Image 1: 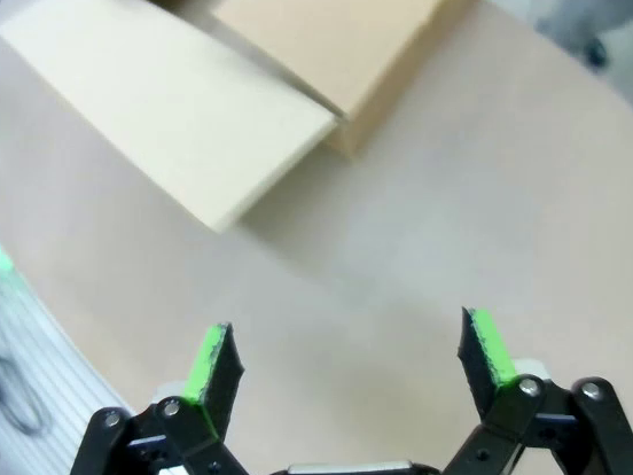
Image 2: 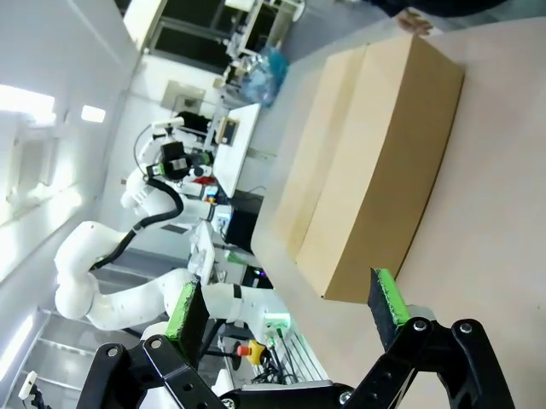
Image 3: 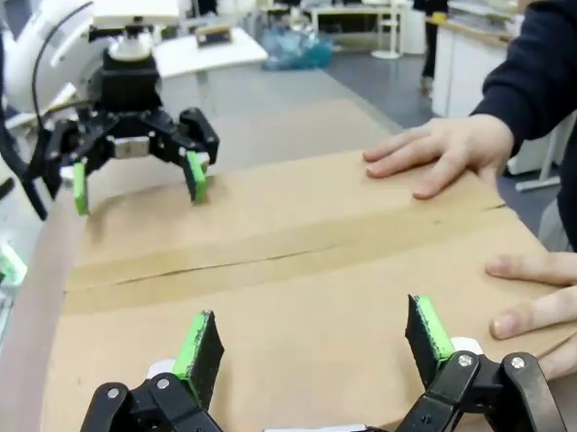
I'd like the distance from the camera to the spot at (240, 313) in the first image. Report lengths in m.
The distance between the lens and the spot at (240, 313) in the first image is 0.397 m.
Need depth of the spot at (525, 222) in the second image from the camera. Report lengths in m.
The distance between the camera and the spot at (525, 222) in the second image comes out to 0.234 m.
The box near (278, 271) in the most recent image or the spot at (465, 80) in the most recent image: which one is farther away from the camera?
Measured from the camera, the farther of the box near (278, 271) in the most recent image and the spot at (465, 80) in the most recent image is the spot at (465, 80) in the most recent image.
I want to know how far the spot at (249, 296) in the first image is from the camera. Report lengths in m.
The distance from the camera to the spot at (249, 296) in the first image is 0.397 m.
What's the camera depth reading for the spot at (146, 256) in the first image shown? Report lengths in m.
Seen from the camera, the spot at (146, 256) in the first image shown lies at a depth of 0.420 m.
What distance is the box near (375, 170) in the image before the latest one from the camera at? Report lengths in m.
The distance from the camera to the box near (375, 170) in the image before the latest one is 0.335 m.
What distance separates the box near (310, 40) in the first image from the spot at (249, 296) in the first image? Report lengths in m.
In the real scene, the box near (310, 40) in the first image and the spot at (249, 296) in the first image are separated by 0.239 m, point to point.
